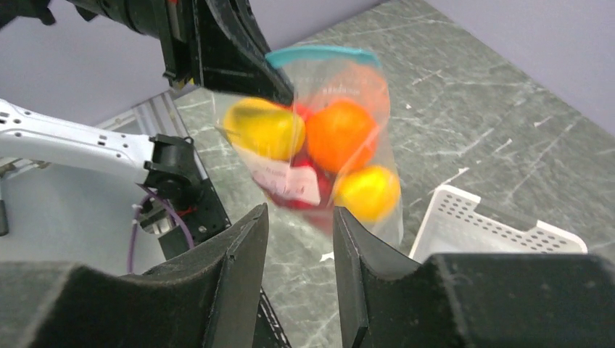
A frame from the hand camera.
Measured from the fingertips, the yellow lemon is 17.5 centimeters away.
